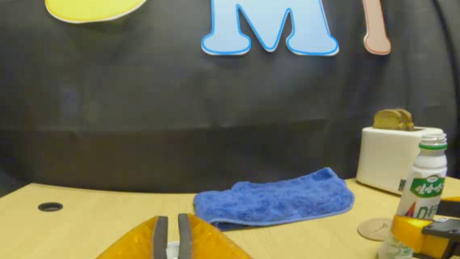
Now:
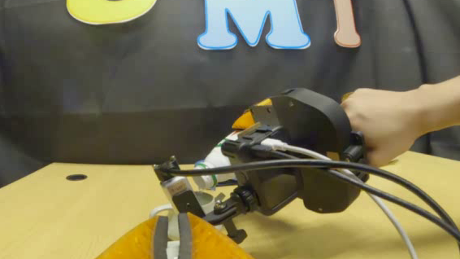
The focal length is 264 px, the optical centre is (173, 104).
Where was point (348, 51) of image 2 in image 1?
[378, 59]
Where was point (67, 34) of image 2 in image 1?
[46, 36]
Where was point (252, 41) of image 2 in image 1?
[269, 45]
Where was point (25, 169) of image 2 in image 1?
[2, 189]
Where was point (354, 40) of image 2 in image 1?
[385, 46]
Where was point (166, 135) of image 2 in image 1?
[160, 160]
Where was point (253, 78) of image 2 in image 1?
[270, 91]
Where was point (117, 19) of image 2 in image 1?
[103, 17]
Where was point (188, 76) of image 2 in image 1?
[189, 88]
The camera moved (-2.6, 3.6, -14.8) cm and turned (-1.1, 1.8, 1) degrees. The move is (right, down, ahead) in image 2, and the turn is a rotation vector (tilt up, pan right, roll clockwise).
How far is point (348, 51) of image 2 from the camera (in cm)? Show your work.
In image 1: (378, 59)
Lens distortion: too large to triangulate
Estimated depth ≈ 75.6 cm
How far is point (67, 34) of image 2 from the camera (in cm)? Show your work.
In image 1: (46, 36)
Lens distortion: too large to triangulate
Estimated depth ≈ 72.1 cm
